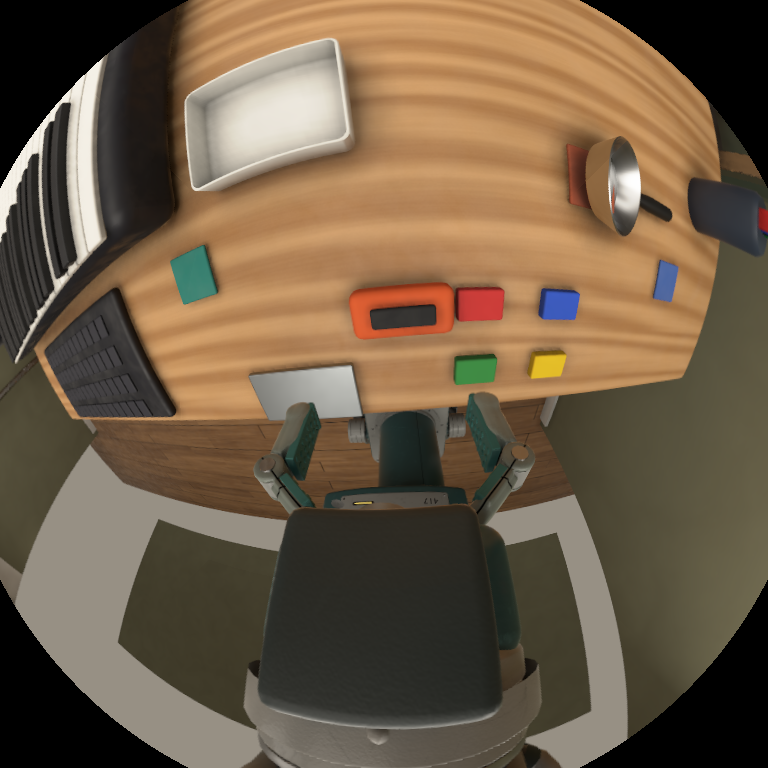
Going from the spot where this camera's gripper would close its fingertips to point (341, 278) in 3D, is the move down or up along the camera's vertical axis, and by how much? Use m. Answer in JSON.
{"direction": "up", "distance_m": 0.116}

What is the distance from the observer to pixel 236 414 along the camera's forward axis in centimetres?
35.2

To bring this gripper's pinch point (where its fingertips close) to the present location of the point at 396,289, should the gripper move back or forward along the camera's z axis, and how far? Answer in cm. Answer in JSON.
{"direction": "forward", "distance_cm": 10.5}

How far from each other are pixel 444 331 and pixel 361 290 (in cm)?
8.8

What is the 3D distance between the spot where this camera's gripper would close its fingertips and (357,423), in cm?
82.0

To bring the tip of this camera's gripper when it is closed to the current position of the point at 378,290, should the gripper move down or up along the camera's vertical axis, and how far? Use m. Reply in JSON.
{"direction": "up", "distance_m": 0.097}

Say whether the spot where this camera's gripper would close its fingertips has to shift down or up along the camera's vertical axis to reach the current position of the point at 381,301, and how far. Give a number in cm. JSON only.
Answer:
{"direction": "up", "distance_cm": 8.6}

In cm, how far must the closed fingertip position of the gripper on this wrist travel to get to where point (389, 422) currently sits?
61.7

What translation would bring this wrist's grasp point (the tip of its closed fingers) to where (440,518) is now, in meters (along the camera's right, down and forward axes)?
(0.005, 0.008, -0.085)

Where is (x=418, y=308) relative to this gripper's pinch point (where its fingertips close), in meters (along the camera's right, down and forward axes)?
(0.027, -0.078, 0.101)

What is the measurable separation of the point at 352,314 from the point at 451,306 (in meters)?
0.093

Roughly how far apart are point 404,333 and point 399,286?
0.045m

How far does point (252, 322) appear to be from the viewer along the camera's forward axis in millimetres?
266

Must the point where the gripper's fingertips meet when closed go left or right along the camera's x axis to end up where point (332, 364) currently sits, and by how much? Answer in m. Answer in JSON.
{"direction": "left", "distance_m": 0.063}

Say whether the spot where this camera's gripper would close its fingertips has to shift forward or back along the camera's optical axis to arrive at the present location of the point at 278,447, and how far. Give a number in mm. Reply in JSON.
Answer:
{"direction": "back", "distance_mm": 25}

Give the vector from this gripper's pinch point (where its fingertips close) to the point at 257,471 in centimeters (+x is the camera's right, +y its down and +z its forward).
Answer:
(-5.0, 2.0, -3.6)

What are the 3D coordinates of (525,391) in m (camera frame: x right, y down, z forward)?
(0.192, 0.010, 0.317)

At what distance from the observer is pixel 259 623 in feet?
7.039

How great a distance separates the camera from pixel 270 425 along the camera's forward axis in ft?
4.815

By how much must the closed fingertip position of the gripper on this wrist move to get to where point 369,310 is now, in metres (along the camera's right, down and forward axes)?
(-0.017, -0.079, 0.111)
